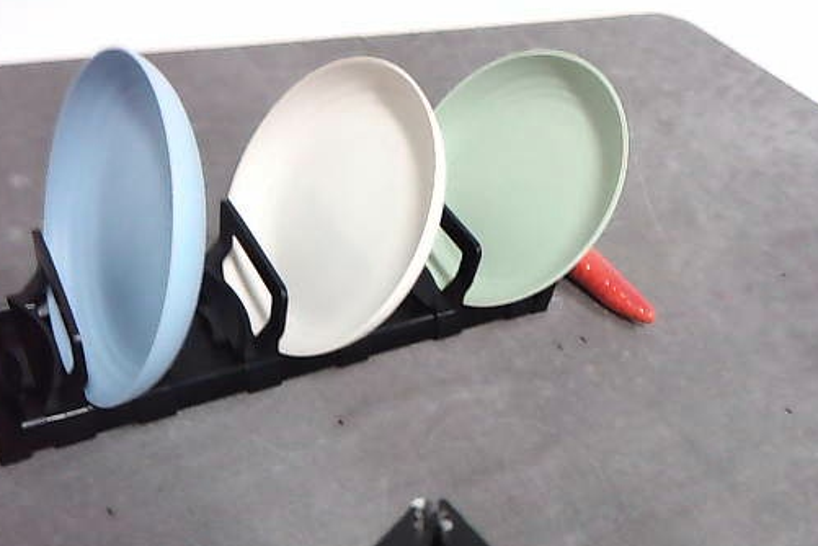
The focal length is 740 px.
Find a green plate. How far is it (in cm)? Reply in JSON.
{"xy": [529, 175], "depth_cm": 56.8}
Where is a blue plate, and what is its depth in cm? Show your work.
Pixel: (123, 228)
Endpoints: (123, 51), (123, 402)
Size in the image = 402 - 51 = 351 px
Real size ~ 19.7 cm
Distance from the camera = focal length * real size / size in the image = 740 * 19.7 / 351 = 41.5 cm
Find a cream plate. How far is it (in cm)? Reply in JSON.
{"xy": [335, 201], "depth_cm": 52.6}
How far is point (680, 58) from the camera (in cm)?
100.1
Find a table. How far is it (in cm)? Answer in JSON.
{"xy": [745, 375], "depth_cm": 58.8}
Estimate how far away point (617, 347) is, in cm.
58.4
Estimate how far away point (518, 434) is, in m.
0.504
